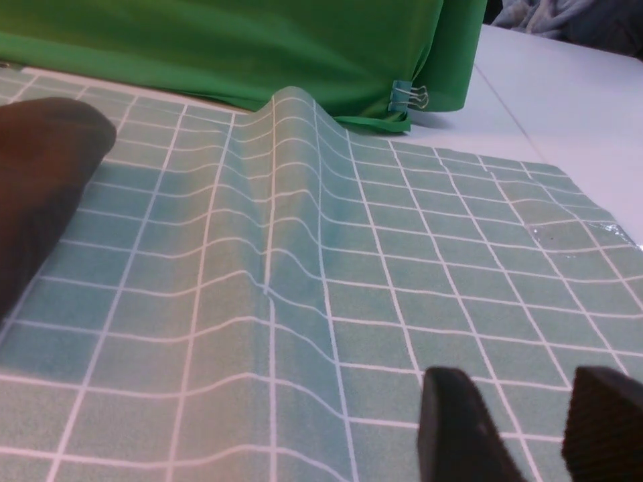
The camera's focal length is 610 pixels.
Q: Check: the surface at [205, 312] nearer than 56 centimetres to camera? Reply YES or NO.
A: YES
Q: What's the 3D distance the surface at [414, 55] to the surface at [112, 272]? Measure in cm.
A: 41.4 centimetres
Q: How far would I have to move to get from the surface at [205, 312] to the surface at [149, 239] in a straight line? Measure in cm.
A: 8.7 centimetres
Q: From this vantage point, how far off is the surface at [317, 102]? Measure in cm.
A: 65.6 centimetres
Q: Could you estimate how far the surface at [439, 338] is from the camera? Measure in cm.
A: 39.1 centimetres
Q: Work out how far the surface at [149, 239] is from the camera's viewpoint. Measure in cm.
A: 41.5 centimetres
